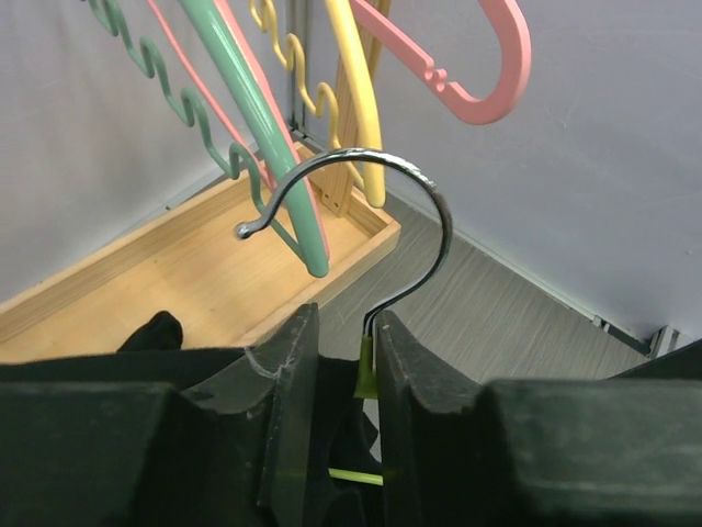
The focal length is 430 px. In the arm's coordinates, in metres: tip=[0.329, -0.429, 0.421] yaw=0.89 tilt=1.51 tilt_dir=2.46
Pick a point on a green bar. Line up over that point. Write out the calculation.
Green bar: at (308, 235)
Where the gripper would land: (313, 494)
Error right in the image ≈ -0.016 m
Error up in the image ≈ 0.048 m
Image right, in the arm's axes = (cos(yaw), sin(yaw)) = (cos(0.89), sin(0.89)) = (0.629, 0.777)
Image up, in the arm's axes = (-sin(yaw), cos(yaw)) = (-0.777, 0.629)
Move = error right * image right + error up * image up = -0.016 * (0.629, 0.777) + 0.048 * (-0.777, 0.629) = (-0.047, 0.018) m
New position = tip + move = (0.329, -0.429) + (-0.047, 0.018) = (0.282, -0.411) m
Distance to move = sqrt((-0.047)^2 + 0.018^2) = 0.050 m
Lined up already (within 0.02 m)? 0.050 >= 0.02, so no
